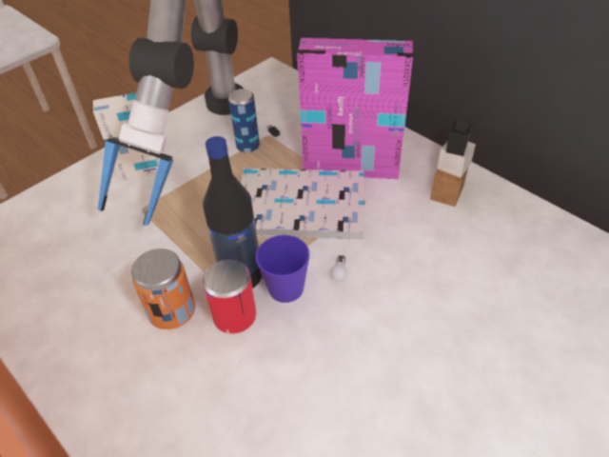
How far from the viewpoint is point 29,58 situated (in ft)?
6.158

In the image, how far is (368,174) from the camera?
1.167 m

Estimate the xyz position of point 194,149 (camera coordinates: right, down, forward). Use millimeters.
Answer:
(-244, -174, 1257)

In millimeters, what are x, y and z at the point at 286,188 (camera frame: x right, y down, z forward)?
(-35, -81, 1132)

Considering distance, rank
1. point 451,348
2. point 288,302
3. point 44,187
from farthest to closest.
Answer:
point 44,187, point 288,302, point 451,348

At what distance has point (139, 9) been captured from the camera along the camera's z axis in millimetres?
3045

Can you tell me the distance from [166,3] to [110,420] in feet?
2.161

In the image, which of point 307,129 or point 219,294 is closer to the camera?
point 219,294

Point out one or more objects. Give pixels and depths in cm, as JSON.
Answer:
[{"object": "box", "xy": [353, 104], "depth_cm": 104.5}, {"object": "block", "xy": [447, 188], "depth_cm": 108.3}]

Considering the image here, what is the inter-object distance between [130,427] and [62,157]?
1.654 meters

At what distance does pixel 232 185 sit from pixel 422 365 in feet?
1.324

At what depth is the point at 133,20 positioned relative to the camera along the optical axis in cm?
296.0

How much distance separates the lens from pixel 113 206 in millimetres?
1145

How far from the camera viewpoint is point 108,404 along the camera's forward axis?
33.68 inches

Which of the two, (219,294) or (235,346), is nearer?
(219,294)

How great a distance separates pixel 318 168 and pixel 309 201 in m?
0.099

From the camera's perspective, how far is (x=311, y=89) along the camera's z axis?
1.031 m

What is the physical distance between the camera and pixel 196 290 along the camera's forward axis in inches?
39.12
